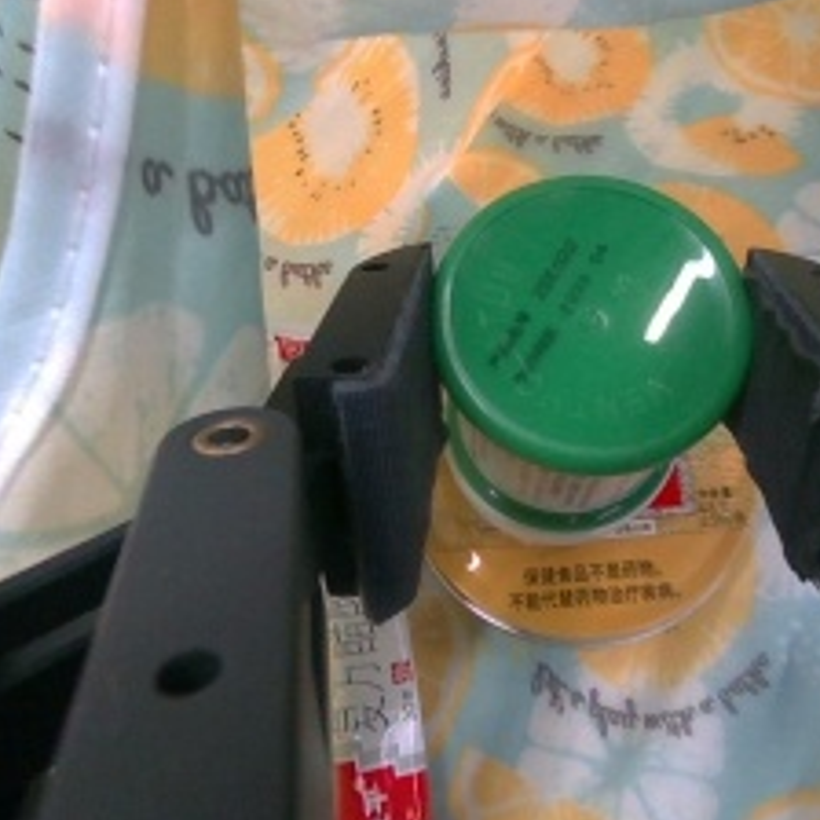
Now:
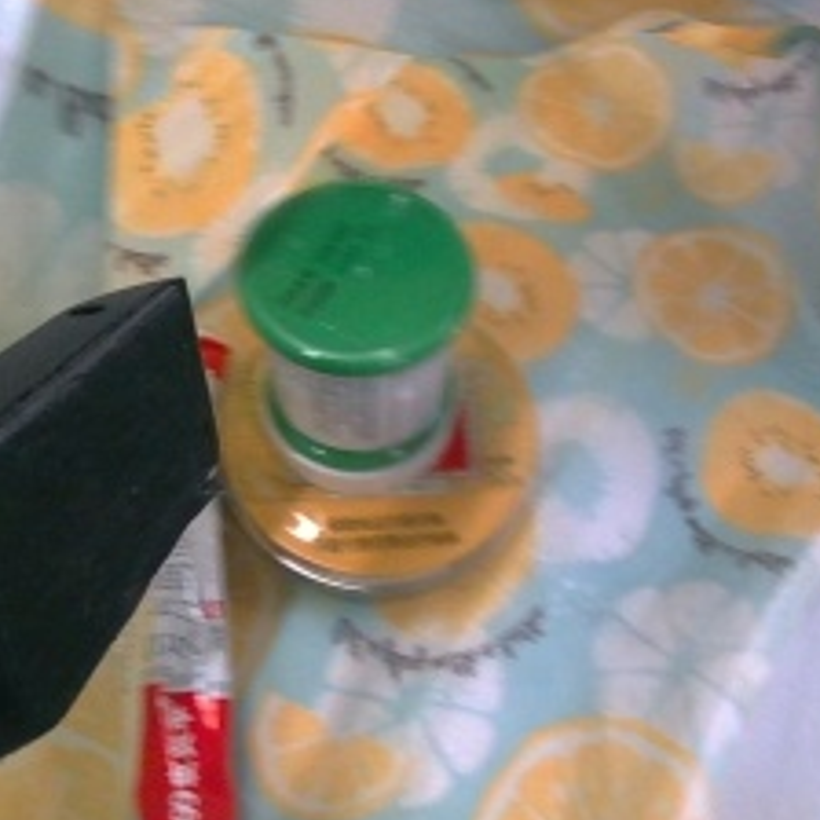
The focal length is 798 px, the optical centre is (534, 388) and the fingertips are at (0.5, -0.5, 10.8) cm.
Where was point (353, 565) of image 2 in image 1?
[553, 621]
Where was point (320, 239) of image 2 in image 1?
[539, 265]
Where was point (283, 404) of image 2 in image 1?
[474, 456]
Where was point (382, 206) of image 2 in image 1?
[619, 213]
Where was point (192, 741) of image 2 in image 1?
[387, 818]
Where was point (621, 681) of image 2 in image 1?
out of view
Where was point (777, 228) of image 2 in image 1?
out of view
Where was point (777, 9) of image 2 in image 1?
out of view
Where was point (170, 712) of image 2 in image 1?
[365, 793]
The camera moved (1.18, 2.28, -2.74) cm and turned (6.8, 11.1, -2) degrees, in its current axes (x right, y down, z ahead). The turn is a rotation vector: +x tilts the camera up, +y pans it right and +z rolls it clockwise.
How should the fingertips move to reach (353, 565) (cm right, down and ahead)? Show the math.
Same point in image 1: (553, 621)
Lens distortion: small
Without the rotation = (553, 621) rotated by (-6.8, -11.1, 2) degrees = (384, 731)
Parallax in y = 731 - 565 = 166 px
Pixels from centre = 731 - 388 = 343 px
Depth = (focal length * move down - pixels from centre * move ahead) / parallax = (798 * 2.28 - 343 * (-2.74)) / 166 = (1819.44 - (-939.82)) / 166 = 2759.26 / 166 = 16.6 cm
Right of the camera = (x - centre x) * depth / focal length = (353 - 534) * 16.6 / 798 = -3.8 cm
Down from the camera = (y - centre y) * depth / focal length = (565 - 388) * 16.6 / 798 = 3.7 cm
From the fingertips = (right, down, depth) - fingertips = (-3.8, 3.7, 16.6) - (0.5, -0.5, 10.8) = (-4.3, 4.2, 5.8) cm
Between the fingers? no
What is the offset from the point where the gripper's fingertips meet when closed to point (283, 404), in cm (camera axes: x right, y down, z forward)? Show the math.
Same point in image 1: (474, 456)
Lens distortion: small
Without the rotation = (474, 456) rotated by (-6.8, -11.1, 2) degrees = (307, 552)
Parallax in y = 552 - 404 = 148 px
Pixels from centre = 552 - 388 = 164 px
Depth = (focal length * move down - pixels from centre * move ahead) / parallax = (798 * 2.28 - 164 * (-2.74)) / 148 = (1819.44 - (-449.36)) / 148 = 2268.8 / 148 = 15.3 cm
Right of the camera = (x - centre x) * depth / focal length = (283 - 534) * 15.3 / 798 = -4.8 cm
Down from the camera = (y - centre y) * depth / focal length = (404 - 388) * 15.3 / 798 = 0.3 cm
From the fingertips = (right, down, depth) - fingertips = (-4.8, 0.3, 15.3) - (0.5, -0.5, 10.8) = (-5.3, 0.8, 4.5) cm
Between the fingers? no
